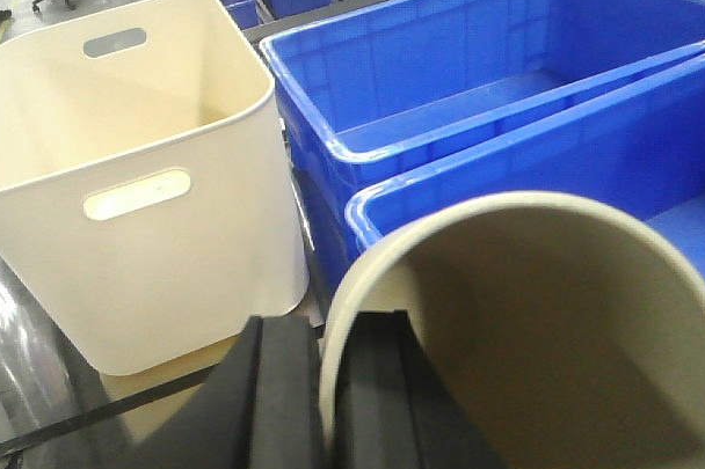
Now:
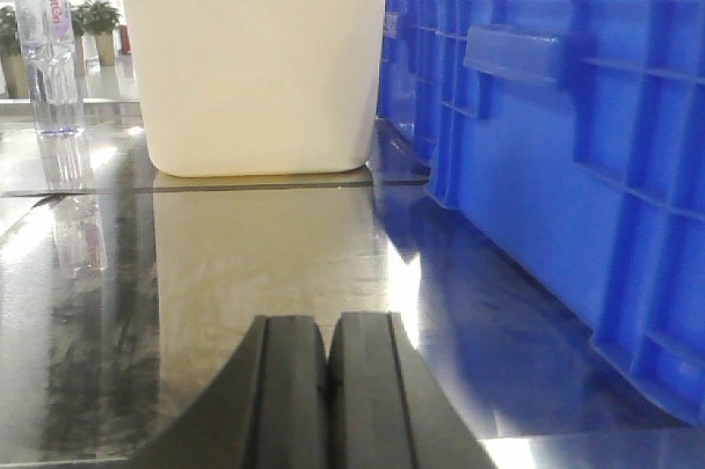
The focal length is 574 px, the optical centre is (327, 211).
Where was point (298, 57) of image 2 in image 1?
[214, 252]
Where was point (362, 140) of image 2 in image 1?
[299, 280]
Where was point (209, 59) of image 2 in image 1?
[121, 287]
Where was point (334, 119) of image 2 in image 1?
[267, 282]
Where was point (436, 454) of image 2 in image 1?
on the gripper
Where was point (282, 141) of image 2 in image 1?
[221, 316]
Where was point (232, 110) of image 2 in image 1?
[161, 314]
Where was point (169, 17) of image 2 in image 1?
[63, 270]
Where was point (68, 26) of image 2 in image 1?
out of view
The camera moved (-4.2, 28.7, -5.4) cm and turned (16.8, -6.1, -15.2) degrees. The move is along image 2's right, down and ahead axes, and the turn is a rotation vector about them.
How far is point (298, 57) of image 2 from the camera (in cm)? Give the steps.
Match in image 1: (214, 252)
Lens distortion: small
Corrected for the turn = (214, 252) rotated by (-16.8, 6.1, 15.2) degrees = (241, 401)
Shift in y = 401 − 57 = 344 px
Pixels from centre = 401 − 211 = 190 px
Depth = (focal length × move down − pixels from centre × move ahead) / shift = (574 × 28.7 − 190 × (-5.4)) / 344 = (16473.8 − (-1026)) / 344 = 17499.8 / 344 = 50.9 cm
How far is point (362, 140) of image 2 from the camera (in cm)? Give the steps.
Match in image 1: (299, 280)
Lens distortion: small
Corrected for the turn = (299, 280) rotated by (-16.8, 6.1, 15.2) degrees = (318, 458)
Shift in y = 458 − 140 = 318 px
Pixels from centre = 458 − 211 = 247 px
Depth = (focal length × move down − pixels from centre × move ahead) / shift = (574 × 28.7 − 247 × (-5.4)) / 318 = (16473.8 − (-1333.8)) / 318 = 17807.6 / 318 = 56.0 cm
